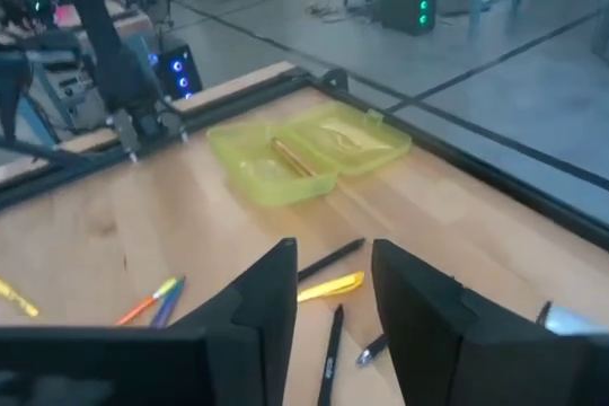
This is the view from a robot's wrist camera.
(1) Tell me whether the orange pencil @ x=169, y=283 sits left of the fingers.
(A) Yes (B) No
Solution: A
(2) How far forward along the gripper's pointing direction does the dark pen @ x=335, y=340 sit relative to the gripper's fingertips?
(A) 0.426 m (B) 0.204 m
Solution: B
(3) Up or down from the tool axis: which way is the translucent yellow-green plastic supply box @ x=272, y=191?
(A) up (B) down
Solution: B
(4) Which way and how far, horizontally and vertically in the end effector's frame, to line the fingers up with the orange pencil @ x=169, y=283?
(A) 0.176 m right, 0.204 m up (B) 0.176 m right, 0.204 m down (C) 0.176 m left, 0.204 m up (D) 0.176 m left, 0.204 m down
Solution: D
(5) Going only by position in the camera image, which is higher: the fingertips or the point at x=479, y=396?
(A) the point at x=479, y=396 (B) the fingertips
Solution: B
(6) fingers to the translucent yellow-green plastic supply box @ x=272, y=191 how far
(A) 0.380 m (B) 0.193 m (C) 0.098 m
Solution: A
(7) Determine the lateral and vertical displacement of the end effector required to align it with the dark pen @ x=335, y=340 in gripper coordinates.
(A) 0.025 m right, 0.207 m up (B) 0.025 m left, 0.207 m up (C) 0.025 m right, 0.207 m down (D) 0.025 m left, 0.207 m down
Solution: C
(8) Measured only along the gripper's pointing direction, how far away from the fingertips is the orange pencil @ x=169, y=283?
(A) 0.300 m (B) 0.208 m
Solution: A
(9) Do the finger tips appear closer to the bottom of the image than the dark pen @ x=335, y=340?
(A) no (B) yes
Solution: A
